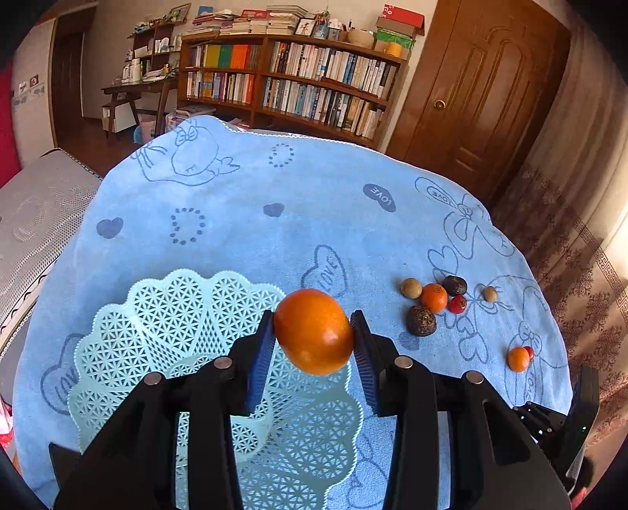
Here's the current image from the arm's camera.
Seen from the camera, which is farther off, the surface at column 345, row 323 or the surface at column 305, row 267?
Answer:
surface at column 305, row 267
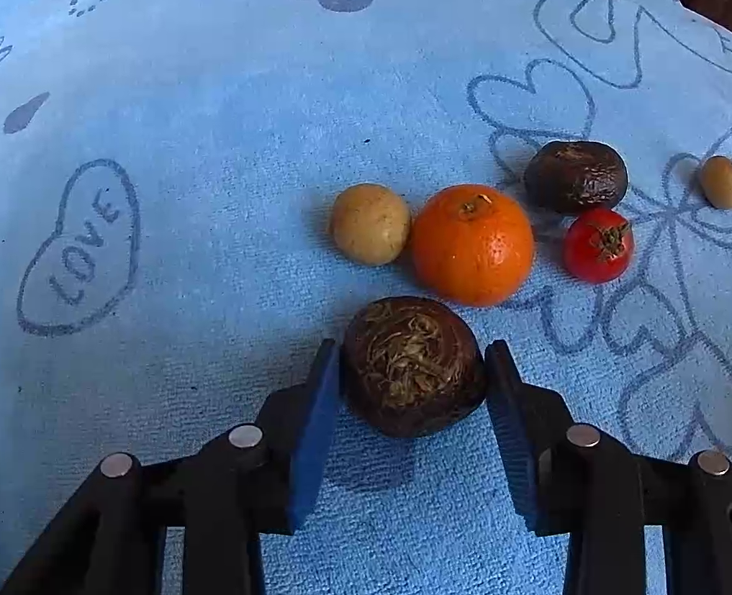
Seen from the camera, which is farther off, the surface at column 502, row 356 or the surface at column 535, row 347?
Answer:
surface at column 535, row 347
